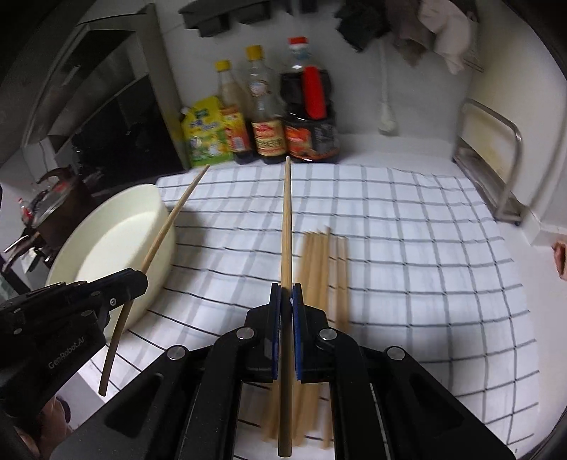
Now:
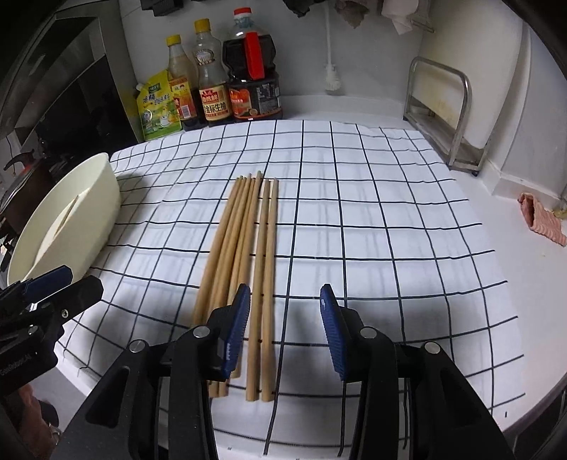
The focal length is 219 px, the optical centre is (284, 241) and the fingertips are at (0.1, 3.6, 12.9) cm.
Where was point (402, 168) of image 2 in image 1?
[458, 225]
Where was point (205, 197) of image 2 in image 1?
[272, 250]
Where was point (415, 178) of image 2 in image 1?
[469, 237]
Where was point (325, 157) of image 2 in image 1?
[388, 212]
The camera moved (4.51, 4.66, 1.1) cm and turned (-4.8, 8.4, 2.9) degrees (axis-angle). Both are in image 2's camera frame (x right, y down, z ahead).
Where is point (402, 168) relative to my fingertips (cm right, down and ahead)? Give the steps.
In image 1: (458, 225)
Lens distortion: too large to triangulate
Estimated depth ≈ 26.1 cm
Right of the camera ≈ 16.4 cm
Down from the camera ≈ -10.3 cm
From the fingertips = (right, down, depth) - fingertips = (16.4, -10.3, 26.1) - (0.1, 3.6, 12.9) = (16.3, -13.9, 13.2) cm
Is that point where the fingertips would close? no
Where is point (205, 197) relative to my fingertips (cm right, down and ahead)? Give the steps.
In image 1: (272, 250)
Lens distortion: too large to triangulate
Estimated depth ≈ 26.3 cm
Right of the camera ≈ -10.2 cm
Down from the camera ≈ -5.7 cm
From the fingertips = (right, down, depth) - fingertips = (-10.2, -5.7, 26.3) - (0.1, 3.6, 12.9) = (-10.3, -9.3, 13.4) cm
Is that point where the fingertips would close? no
